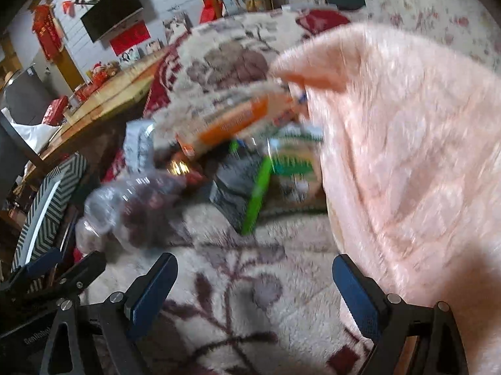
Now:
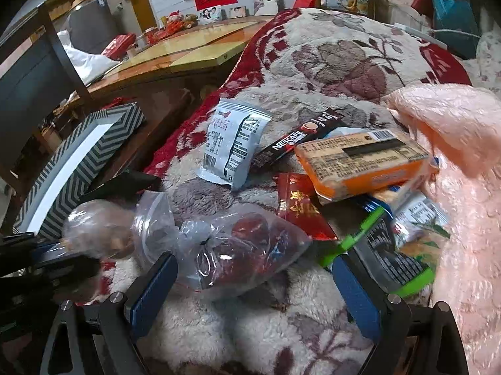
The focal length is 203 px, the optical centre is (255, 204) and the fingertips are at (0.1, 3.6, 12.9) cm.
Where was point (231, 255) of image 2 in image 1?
[130, 206]
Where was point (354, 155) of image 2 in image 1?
[209, 120]
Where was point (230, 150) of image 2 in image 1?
[137, 155]
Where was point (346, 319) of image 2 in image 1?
[236, 233]
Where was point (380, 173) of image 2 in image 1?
[227, 121]
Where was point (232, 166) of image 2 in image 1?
[142, 165]
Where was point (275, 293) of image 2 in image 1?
[179, 232]
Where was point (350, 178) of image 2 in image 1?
[201, 133]
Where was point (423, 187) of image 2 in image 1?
[296, 118]
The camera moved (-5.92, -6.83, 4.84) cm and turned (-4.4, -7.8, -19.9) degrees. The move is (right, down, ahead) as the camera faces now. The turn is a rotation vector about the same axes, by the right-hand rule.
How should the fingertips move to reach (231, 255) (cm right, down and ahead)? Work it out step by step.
Same point in image 1: (130, 206)
Lens distortion: too large to triangulate
Estimated depth ~ 10.6 cm
Right of the camera = (x - centre x) * depth / focal length = (231 - 255) * 10.6 / 203 = -1.3 cm
Down from the camera = (y - centre y) * depth / focal length = (255 - 204) * 10.6 / 203 = 2.7 cm
From the fingertips = (right, down, depth) - fingertips = (-1.3, 2.7, 10.6) - (0.1, 3.6, 12.9) = (-1.4, -0.9, -2.3) cm
Is that point where the fingertips would close? maybe
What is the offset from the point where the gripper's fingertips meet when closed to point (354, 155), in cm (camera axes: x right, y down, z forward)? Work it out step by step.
Same point in image 1: (209, 120)
Lens distortion: too large to triangulate
Estimated depth ~ 13.2 cm
Right of the camera ~ 7.2 cm
Down from the camera ~ -3.5 cm
From the fingertips = (right, down, depth) - fingertips = (7.2, -3.5, 13.2) - (0.1, 3.6, 12.9) = (7.1, -7.1, 0.3) cm
Is that point where the fingertips would close? no
